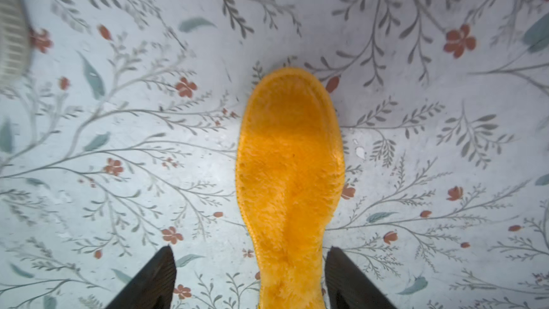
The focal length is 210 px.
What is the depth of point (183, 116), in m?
0.159
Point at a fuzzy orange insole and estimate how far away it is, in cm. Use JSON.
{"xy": [289, 162], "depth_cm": 15.3}
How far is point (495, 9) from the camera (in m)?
0.129
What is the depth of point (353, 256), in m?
0.187
